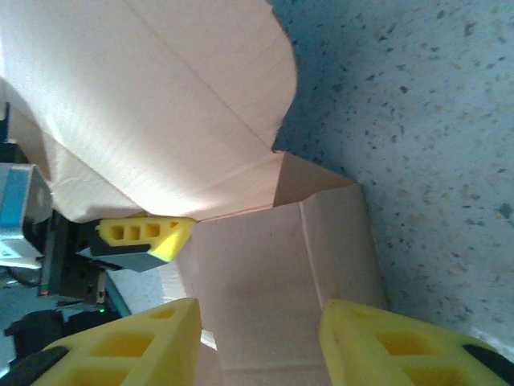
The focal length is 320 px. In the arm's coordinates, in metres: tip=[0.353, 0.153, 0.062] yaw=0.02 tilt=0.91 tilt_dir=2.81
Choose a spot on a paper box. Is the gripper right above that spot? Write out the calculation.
Paper box: at (263, 269)
Spot straight below the gripper: (266, 311)
Offset right in the picture ≈ -0.002 m
Offset up in the picture ≈ 0.013 m
Picture right, in the arm's axes = (cos(yaw), sin(yaw)) = (cos(0.02), sin(0.02)) = (1.000, 0.020)
Picture up, in the arm's axes = (-sin(yaw), cos(yaw)) = (-0.020, 1.000)
Move = offset right × picture right + offset up × picture up = -0.002 × (1.000, 0.020) + 0.013 × (-0.020, 1.000) = (-0.002, 0.013) m
Goal = tip + move = (0.353, 0.153) + (-0.002, 0.013) = (0.351, 0.166) m
Distance to move = √((-0.002)² + 0.013²) = 0.013 m
Lined up (within 0.02 m)? 0.013 < 0.02, so yes
